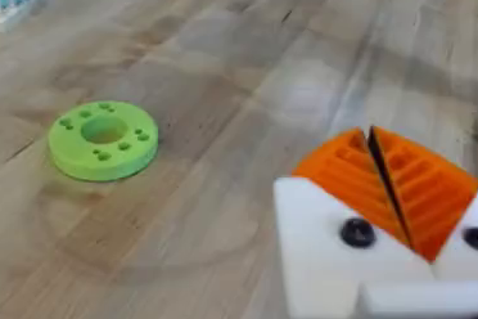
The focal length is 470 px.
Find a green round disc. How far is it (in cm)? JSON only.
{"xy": [104, 134], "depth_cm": 41.2}
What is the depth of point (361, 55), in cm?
60.2
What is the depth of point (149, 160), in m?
0.397
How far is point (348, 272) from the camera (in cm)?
11.0
